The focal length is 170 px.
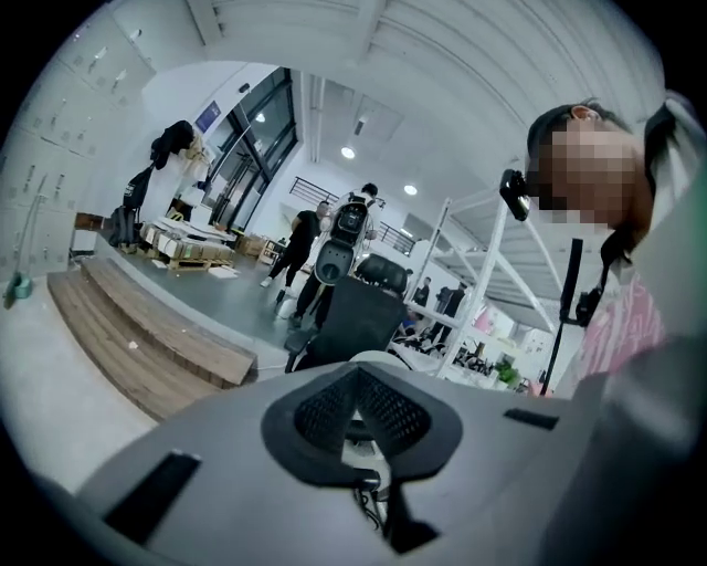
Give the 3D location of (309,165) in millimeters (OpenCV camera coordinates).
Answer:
(-1867, -4784, 5969)

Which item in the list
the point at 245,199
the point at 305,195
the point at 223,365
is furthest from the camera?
the point at 305,195

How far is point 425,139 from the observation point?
348.7cm

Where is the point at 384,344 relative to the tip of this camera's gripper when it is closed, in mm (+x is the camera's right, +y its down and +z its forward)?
(181, 350, 890)

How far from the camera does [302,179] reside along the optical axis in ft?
19.657

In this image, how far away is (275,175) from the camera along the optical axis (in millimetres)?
4674

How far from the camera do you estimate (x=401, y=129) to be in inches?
138.38

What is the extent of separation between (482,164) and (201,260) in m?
6.145

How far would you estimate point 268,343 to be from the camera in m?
1.133

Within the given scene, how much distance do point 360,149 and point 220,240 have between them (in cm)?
540.4

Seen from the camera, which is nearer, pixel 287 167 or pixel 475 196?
pixel 475 196

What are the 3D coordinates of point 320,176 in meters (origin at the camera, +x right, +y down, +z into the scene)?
(-1.398, -4.290, 6.121)

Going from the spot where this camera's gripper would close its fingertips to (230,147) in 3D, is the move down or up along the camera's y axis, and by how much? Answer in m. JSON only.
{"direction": "up", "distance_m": 2.740}

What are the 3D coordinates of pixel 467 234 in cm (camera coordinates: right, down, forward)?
(106.1, -42.9, 136.0)

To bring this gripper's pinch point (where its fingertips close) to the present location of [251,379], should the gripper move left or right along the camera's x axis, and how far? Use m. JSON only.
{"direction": "left", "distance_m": 0.737}

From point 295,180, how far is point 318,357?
705.4 centimetres

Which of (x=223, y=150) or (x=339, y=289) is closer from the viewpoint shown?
(x=339, y=289)

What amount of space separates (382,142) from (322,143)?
2400 millimetres

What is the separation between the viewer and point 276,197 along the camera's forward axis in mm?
5200

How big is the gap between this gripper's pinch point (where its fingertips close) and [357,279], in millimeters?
964

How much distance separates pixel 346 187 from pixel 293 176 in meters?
2.163

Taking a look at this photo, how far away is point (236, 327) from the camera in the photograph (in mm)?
1062

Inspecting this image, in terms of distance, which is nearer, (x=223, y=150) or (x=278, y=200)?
(x=223, y=150)

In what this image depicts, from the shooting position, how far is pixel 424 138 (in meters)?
3.460

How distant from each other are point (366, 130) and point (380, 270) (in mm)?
5353

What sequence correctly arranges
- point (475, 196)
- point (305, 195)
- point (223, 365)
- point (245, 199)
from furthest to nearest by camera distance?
point (305, 195), point (245, 199), point (475, 196), point (223, 365)

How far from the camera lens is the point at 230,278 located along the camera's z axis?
6.199ft
